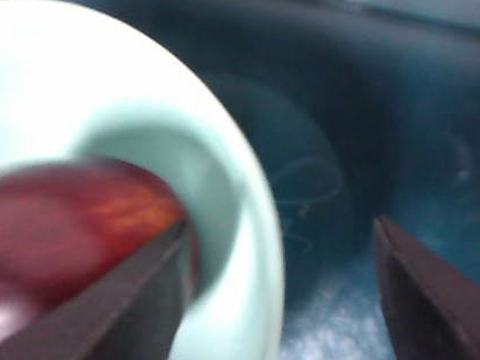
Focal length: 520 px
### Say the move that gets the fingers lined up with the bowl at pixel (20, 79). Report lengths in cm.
Left 7.1 cm and up 3.0 cm

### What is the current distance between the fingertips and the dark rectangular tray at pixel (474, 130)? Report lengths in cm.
Approx. 6.1 cm

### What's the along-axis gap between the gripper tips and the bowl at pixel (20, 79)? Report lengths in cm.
Approx. 3.0 cm

